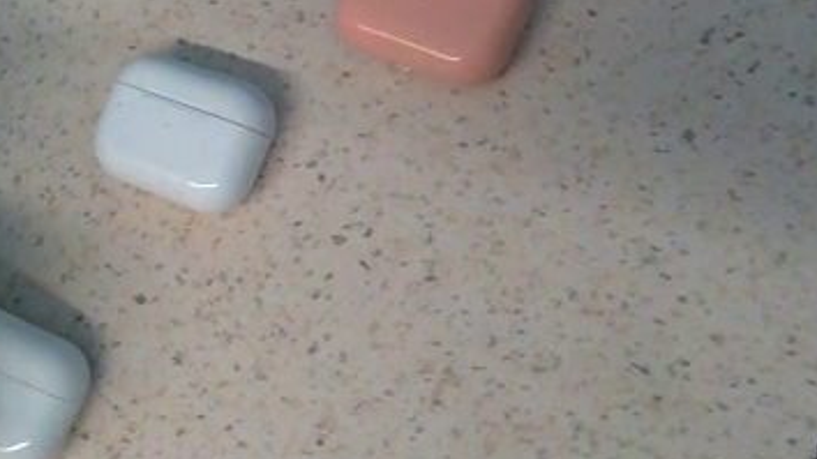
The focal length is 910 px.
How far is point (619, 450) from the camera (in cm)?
24.8
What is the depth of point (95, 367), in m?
0.30
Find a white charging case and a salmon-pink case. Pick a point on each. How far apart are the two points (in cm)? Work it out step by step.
White charging case: pixel (185, 130), depth ~ 28.8 cm
Salmon-pink case: pixel (432, 3), depth ~ 27.7 cm
Offset across the image ~ 8.7 cm
Depth offset = 28.8 - 27.7 = 1.1 cm
Distance = sqrt(offset across the image**2 + depth offset**2) = sqrt(8.7**2 + 1.1**2) = 8.8 cm
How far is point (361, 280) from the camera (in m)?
0.28
